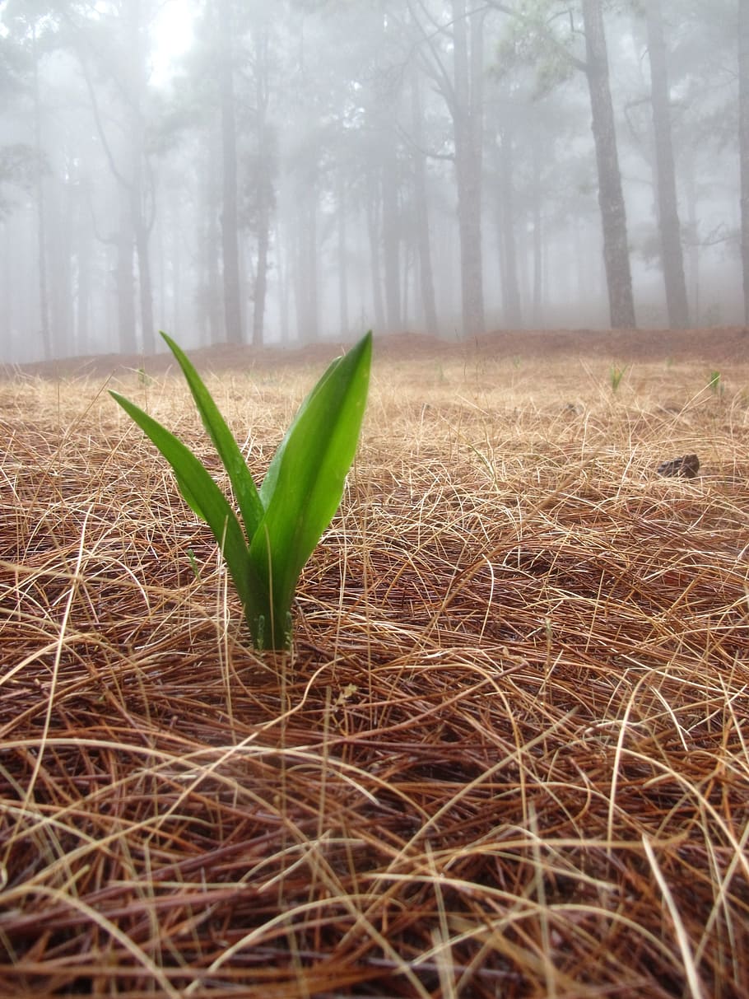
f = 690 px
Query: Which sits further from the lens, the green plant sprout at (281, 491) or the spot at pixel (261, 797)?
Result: The green plant sprout at (281, 491).
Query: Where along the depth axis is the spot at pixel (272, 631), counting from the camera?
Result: 31.7 cm.
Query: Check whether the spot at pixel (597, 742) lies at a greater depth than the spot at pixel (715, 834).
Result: Yes.
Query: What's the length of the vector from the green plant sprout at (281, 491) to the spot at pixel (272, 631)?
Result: 6.6 cm.
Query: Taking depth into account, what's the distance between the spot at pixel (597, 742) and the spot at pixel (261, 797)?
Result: 13.8 cm.
